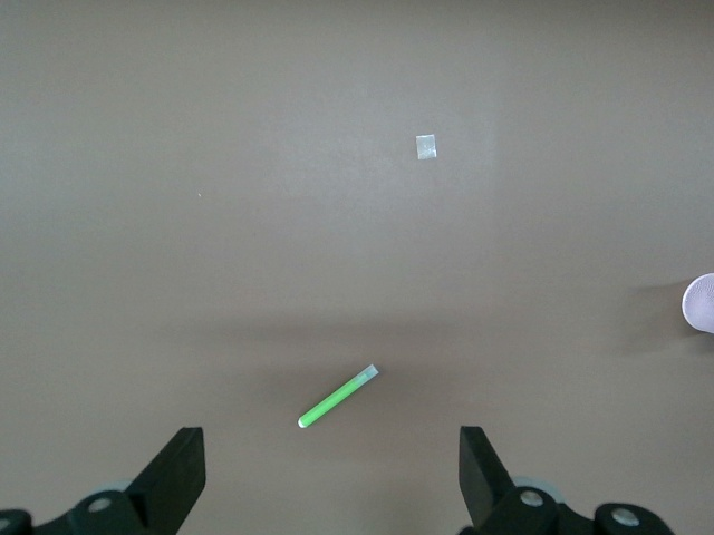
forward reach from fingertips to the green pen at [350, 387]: 0.416m
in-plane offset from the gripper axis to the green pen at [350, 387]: left: 0.004m, then down: 0.132m
